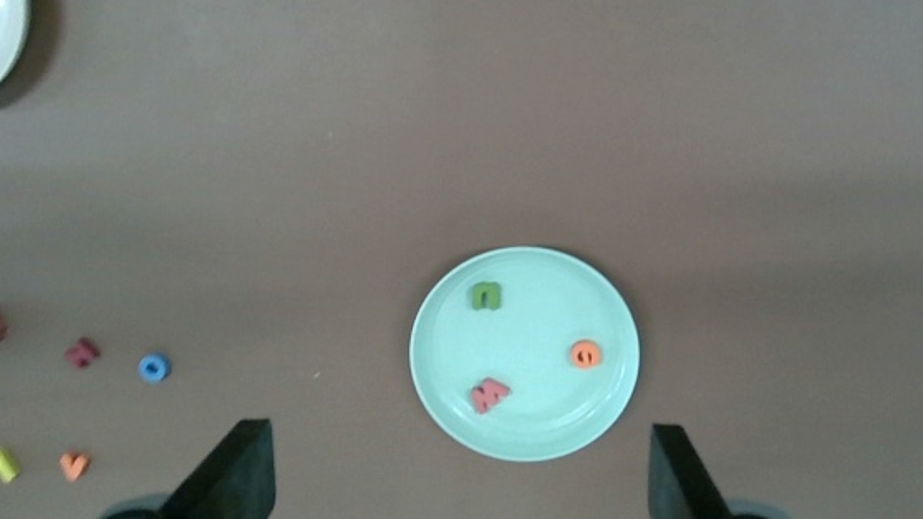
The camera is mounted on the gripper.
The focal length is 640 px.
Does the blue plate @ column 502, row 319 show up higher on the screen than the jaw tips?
Yep.

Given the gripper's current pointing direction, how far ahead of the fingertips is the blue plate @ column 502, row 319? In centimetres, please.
40.0 centimetres.

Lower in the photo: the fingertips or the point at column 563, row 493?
The point at column 563, row 493.

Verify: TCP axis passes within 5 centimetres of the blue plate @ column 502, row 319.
Nope.

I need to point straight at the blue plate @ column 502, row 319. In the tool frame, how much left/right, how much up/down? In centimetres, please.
Right 0.9 centimetres, down 8.9 centimetres.

